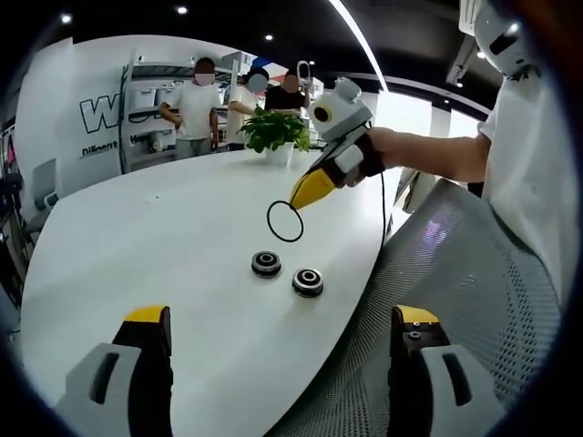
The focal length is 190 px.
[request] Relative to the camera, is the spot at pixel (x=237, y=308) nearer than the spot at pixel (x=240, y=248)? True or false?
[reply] True
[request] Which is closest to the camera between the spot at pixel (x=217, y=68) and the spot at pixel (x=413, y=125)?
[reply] The spot at pixel (x=217, y=68)
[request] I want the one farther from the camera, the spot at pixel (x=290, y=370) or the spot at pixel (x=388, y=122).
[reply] The spot at pixel (x=388, y=122)
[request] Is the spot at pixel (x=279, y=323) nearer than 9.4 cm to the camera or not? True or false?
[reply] False
